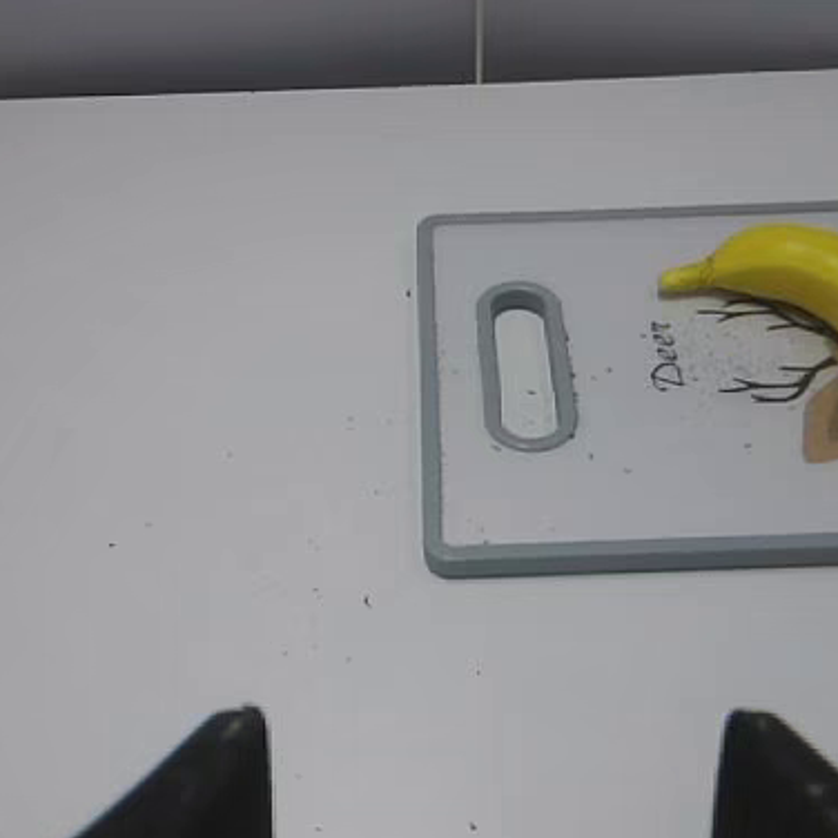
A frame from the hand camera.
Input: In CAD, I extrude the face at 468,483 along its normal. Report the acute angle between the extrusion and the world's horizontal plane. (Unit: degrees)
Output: 88
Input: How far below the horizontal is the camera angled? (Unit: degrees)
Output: 46
